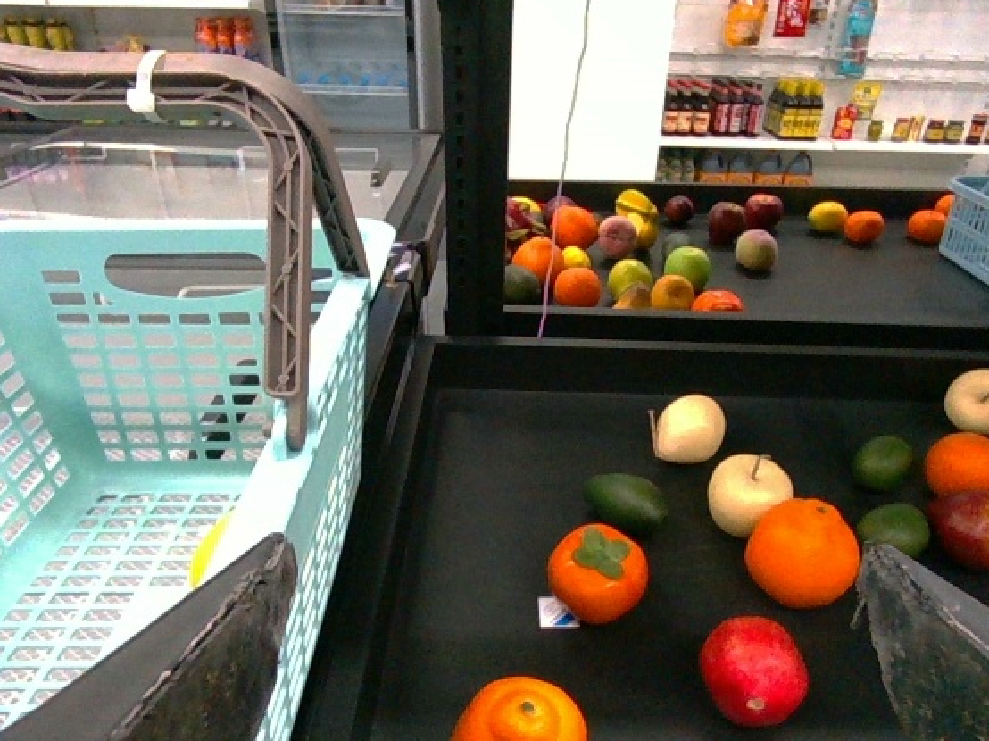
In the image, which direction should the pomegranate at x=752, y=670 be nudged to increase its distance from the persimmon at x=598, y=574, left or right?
right
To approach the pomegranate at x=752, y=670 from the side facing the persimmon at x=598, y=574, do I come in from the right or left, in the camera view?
left
